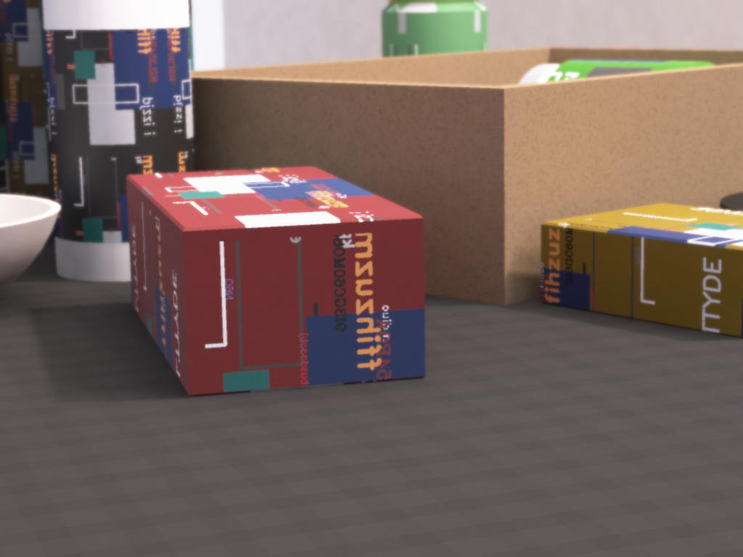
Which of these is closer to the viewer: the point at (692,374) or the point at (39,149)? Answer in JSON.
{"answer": "point at (692,374)"}

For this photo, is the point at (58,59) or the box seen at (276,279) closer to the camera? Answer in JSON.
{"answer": "box seen at (276,279)"}

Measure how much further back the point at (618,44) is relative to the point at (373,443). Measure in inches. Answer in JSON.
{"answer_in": 155.2}

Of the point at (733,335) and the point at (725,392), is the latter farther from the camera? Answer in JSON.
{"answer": false}

